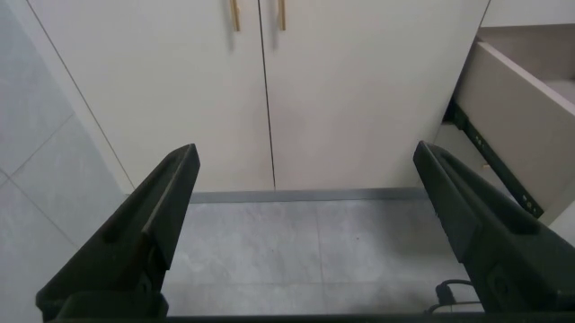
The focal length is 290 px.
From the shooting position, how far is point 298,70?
1.975 feet

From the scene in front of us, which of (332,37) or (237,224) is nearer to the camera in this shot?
(332,37)

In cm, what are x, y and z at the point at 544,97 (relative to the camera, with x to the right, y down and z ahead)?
(40.1, -10.5, 44.4)

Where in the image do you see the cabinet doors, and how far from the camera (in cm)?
(269, 81), 61.9 cm

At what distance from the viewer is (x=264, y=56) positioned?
1.897 feet

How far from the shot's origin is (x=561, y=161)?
16.82 inches

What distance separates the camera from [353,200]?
0.97 metres

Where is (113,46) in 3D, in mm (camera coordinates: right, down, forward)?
(-333, -228, 548)

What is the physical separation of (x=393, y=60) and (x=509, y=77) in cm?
20.6

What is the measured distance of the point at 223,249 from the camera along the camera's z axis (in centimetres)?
87.0

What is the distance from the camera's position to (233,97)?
642mm

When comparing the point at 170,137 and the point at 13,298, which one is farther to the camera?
the point at 170,137

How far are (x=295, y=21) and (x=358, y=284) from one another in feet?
2.19

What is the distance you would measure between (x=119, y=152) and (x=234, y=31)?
0.45 m

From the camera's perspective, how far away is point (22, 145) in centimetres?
50.5

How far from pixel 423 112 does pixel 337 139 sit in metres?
0.21

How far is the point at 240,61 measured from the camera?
583 mm
